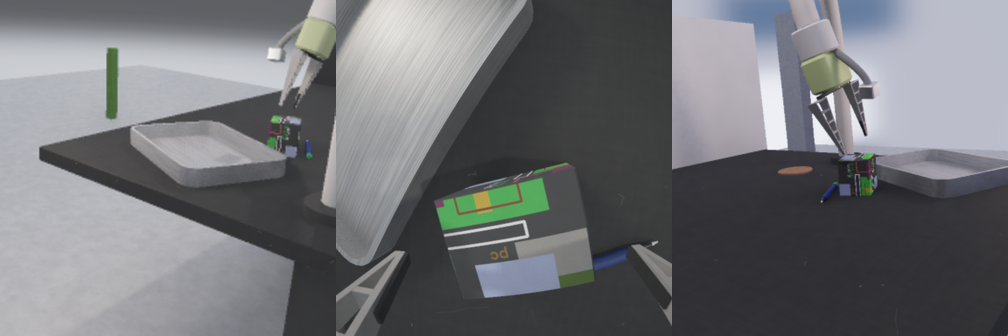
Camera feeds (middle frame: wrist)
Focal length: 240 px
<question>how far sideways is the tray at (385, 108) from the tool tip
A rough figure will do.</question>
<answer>11cm left</answer>
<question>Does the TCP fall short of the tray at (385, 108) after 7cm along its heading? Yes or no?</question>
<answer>Yes</answer>
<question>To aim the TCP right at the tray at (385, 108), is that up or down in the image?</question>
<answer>Up</answer>
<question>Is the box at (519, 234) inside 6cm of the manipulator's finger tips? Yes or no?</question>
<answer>Yes</answer>
